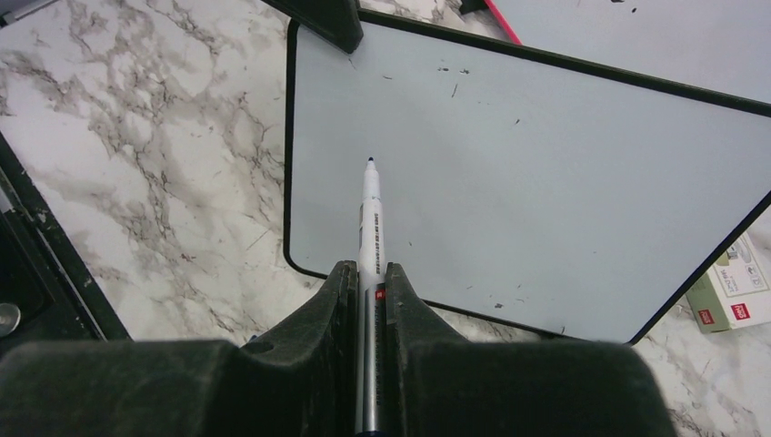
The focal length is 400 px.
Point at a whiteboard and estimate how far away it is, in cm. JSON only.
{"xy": [574, 181], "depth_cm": 24.9}
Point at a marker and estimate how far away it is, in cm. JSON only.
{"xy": [370, 299], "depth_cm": 13.1}
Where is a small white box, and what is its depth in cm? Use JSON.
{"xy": [729, 295], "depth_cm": 33.6}
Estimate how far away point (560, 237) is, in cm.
27.6
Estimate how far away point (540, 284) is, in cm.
30.6
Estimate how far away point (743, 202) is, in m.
0.239
